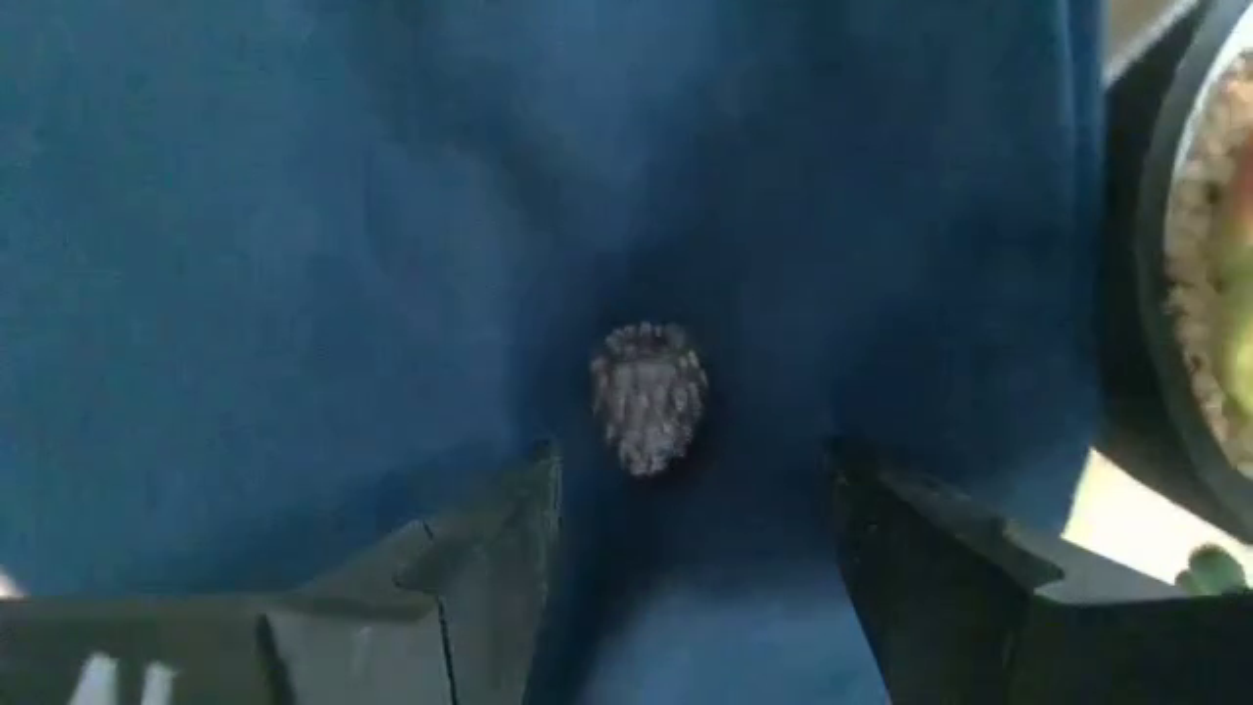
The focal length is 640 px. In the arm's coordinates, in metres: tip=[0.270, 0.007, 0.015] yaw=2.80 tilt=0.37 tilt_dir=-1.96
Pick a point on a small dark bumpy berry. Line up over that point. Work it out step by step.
Small dark bumpy berry: at (647, 398)
Spot straight below the gripper: (697, 455)
Offset right in the image ≈ -0.009 m
Offset up in the image ≈ 0.011 m
Image right, in the arm's axes = (cos(yaw), sin(yaw)) = (cos(2.80), sin(2.80)) = (-0.942, 0.335)
Image up, in the arm's axes = (-sin(yaw), cos(yaw)) = (-0.335, -0.942)
Move = offset right × image right + offset up × image up = -0.009 × (-0.942, 0.335) + 0.011 × (-0.335, -0.942) = (0.005, -0.013) m
Target = tip + move = (0.270, 0.007) + (0.005, -0.013) = (0.275, -0.006) m
Length of the move = √(0.005² + (-0.013)²) = 0.014 m
Lined up before moving (within 0.02 m)? 0.014 < 0.02, so yes
